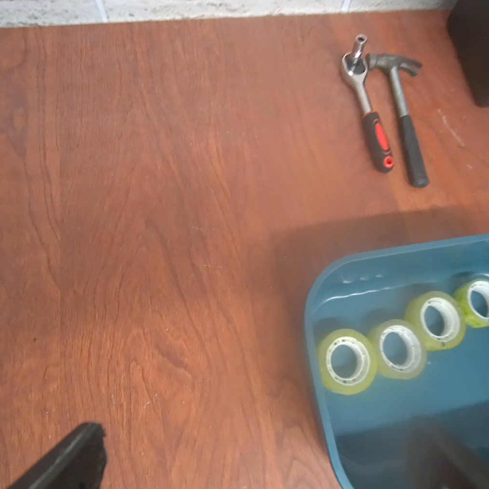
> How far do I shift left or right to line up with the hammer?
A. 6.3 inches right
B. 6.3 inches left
A
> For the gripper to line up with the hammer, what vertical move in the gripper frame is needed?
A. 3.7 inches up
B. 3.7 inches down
A
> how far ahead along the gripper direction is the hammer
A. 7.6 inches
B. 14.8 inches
B
